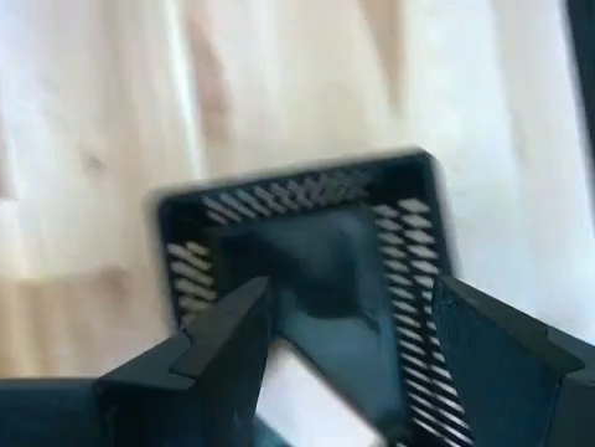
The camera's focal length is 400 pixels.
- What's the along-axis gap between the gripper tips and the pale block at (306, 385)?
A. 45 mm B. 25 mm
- A
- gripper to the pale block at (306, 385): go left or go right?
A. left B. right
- A
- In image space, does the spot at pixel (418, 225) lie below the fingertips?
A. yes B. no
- B
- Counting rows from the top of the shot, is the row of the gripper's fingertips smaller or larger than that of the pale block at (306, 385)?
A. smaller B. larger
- A
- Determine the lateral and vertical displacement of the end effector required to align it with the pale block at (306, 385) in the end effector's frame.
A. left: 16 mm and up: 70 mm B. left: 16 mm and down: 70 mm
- B
